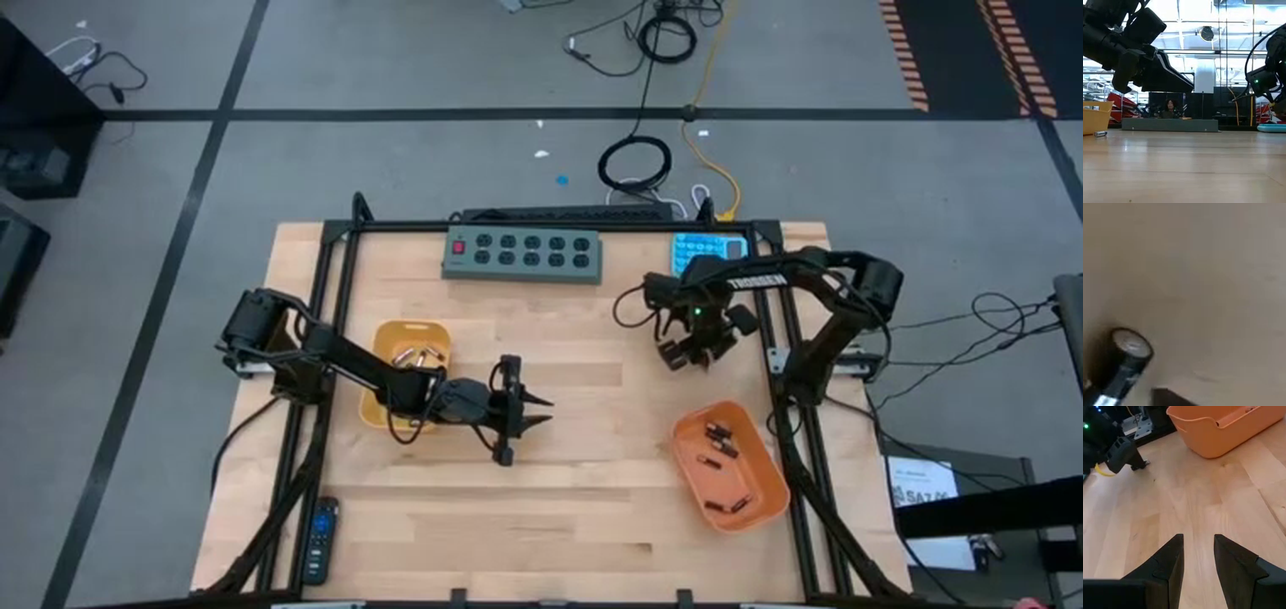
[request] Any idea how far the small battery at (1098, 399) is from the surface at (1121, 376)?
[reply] 8 mm.
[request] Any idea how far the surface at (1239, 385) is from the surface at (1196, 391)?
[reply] 11 mm.
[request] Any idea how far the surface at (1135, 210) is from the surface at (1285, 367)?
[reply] 57 mm.
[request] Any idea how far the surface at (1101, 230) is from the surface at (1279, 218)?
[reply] 32 mm.
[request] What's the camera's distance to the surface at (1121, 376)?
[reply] 93 mm.
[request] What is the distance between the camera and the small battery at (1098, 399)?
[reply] 96 mm.
